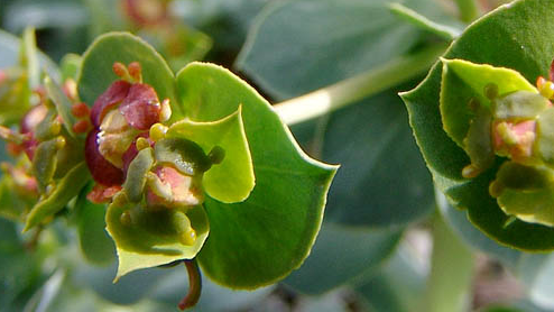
Prompt: The green leaf seen at column 531, row 58 — depth? Use meters.
Response: Around 0.070 metres.

Prompt: What's the camera's distance to the green bract seen at column 202, row 171? Use meters.
Response: Somewhere near 0.071 metres.

Prompt: what is distance of pixel column 455, row 71 to the camera
Use meters.
Response: Its depth is about 0.067 metres.

Prompt: how far the green leaf seen at column 531, row 58 from the green bract seen at column 202, row 171
Use meters.
Response: That's roughly 0.019 metres.

